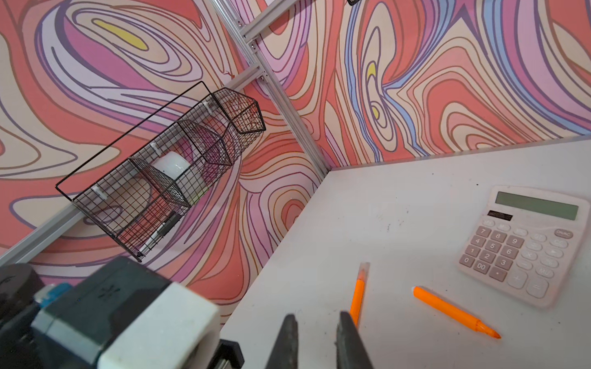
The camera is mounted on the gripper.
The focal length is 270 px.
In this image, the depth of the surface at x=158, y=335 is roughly 88 mm.
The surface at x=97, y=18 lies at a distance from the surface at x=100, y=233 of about 412 mm.
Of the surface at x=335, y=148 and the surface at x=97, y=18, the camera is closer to the surface at x=97, y=18.
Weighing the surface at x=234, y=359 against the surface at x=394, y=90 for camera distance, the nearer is the surface at x=234, y=359.
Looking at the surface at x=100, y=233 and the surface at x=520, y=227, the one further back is the surface at x=100, y=233.
